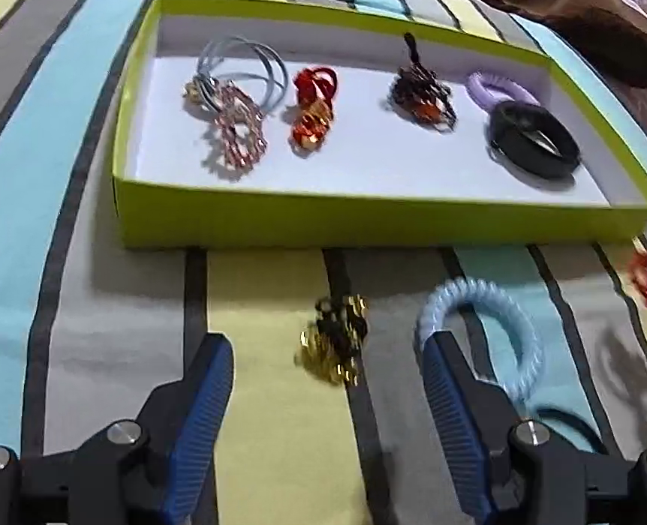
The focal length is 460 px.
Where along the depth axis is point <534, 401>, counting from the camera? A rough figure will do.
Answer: about 158 millimetres
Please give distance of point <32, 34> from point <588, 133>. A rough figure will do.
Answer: about 370 millimetres
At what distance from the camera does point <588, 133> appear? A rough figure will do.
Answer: about 268 millimetres
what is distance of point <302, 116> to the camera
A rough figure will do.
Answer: about 208 millimetres
